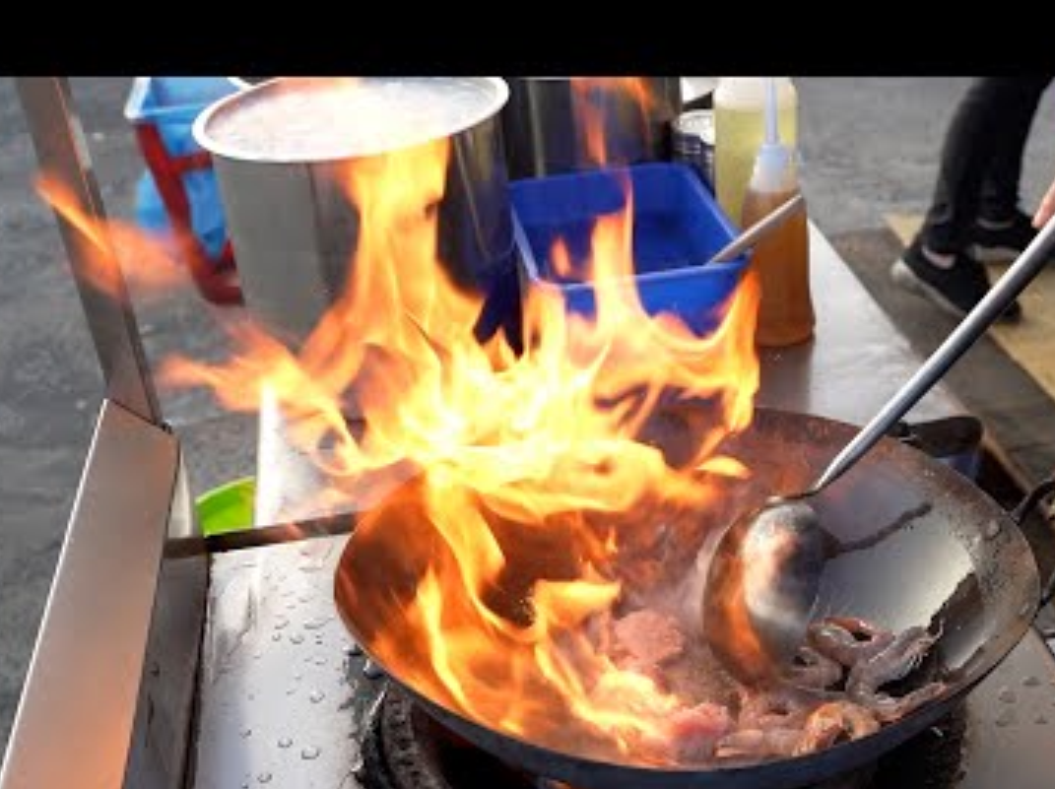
Q1. The wok at (867, 574): more than 300 cm from the lens or not?
A1. No

Q2. Looking at this photo, what's the depth of the blue plastic bucket at (654, 237)?
A2. 151.4 cm

Q3. Work out which of the plastic bottle at (778, 246) and the metal ladle at (793, 533) is closer to the camera.
A3. The metal ladle

Q4. The surface at (560, 335) and the surface at (364, 734): which one is nearer to the camera?
A4. The surface at (364, 734)

